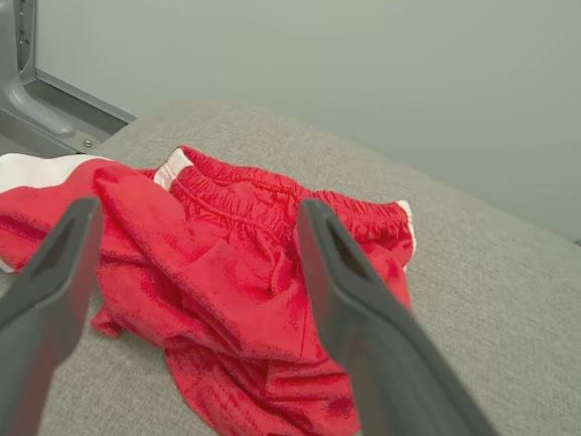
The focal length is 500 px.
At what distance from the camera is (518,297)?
0.36 m

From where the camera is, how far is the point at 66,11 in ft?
2.60

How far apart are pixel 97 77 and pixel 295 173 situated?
0.63 metres

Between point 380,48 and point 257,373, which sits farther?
point 380,48

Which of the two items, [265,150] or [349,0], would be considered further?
[349,0]

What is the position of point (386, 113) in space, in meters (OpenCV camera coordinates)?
(0.135, -0.153, 0.746)

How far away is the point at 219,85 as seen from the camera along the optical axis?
791mm

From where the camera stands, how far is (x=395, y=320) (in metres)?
0.08

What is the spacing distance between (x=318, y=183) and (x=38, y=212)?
218 millimetres

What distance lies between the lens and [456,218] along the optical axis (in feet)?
1.37

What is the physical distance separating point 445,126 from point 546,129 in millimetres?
118

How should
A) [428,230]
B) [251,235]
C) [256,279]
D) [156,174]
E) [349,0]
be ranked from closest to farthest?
1. [256,279]
2. [251,235]
3. [156,174]
4. [428,230]
5. [349,0]

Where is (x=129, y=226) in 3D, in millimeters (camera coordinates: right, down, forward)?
(-78, 4, 232)

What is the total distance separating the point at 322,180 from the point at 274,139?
0.06 m

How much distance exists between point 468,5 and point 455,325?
1.562 ft

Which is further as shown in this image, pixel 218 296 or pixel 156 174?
pixel 156 174

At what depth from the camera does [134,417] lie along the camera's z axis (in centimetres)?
21.2

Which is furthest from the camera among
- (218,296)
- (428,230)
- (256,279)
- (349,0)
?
(349,0)

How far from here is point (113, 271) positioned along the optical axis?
22.8 cm

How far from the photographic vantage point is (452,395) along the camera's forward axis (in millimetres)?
70

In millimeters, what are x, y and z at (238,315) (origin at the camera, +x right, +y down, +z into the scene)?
(-22, 41, 207)

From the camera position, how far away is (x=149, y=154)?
0.36 metres

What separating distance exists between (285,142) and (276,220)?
15.4cm
